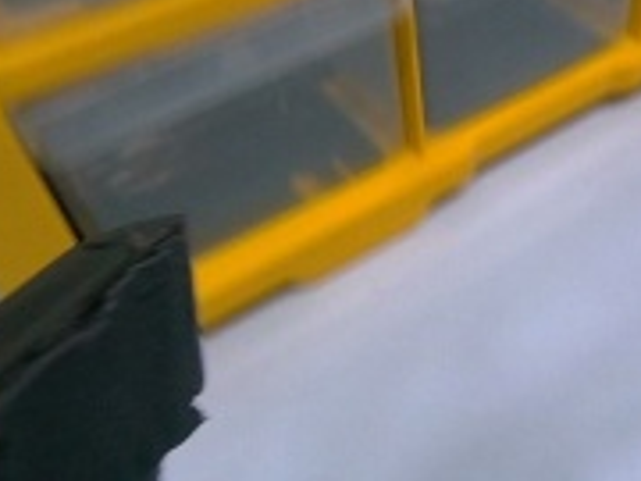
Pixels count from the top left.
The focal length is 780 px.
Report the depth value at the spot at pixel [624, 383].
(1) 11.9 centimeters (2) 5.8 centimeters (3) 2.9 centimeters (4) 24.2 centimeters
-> 4
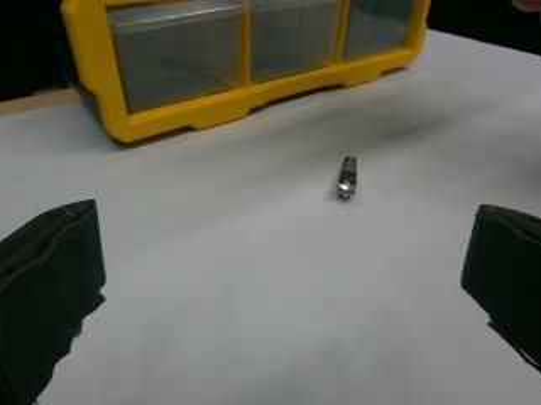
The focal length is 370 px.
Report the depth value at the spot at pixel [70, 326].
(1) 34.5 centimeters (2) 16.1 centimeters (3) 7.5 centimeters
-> 3
